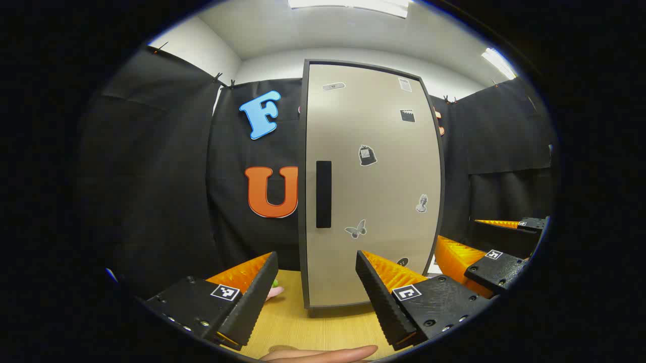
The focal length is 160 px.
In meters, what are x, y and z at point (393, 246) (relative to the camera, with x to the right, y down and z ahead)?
(0.183, 0.188, 0.351)

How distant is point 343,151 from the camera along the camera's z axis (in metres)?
0.351

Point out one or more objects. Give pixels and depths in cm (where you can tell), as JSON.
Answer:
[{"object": "butterfly", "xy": [357, 231], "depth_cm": 34.9}, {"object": "dark vertical handle", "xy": [323, 194], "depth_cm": 34.7}, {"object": "cabinet", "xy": [371, 186], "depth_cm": 35.1}, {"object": "bust", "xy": [421, 203], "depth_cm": 35.4}, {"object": "wooden table", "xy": [323, 328]}]

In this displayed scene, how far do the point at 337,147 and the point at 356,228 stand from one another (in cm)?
21.3

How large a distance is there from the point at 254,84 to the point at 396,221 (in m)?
1.165

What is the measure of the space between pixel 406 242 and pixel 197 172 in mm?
983

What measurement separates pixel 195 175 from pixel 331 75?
82.5 cm

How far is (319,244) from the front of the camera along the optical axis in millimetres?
345

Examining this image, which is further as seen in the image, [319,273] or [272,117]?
[272,117]

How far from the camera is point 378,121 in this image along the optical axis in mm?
355

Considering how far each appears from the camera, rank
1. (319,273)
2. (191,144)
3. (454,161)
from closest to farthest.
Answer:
(319,273)
(191,144)
(454,161)

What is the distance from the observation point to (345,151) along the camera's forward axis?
1.152 ft

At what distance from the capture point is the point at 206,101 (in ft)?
2.183

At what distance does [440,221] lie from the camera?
0.353 metres

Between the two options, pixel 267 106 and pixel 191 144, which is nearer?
pixel 191 144

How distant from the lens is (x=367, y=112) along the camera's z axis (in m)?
0.354

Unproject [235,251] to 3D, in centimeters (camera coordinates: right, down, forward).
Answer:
(-50.8, 46.8, 77.6)

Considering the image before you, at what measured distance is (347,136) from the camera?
352 mm
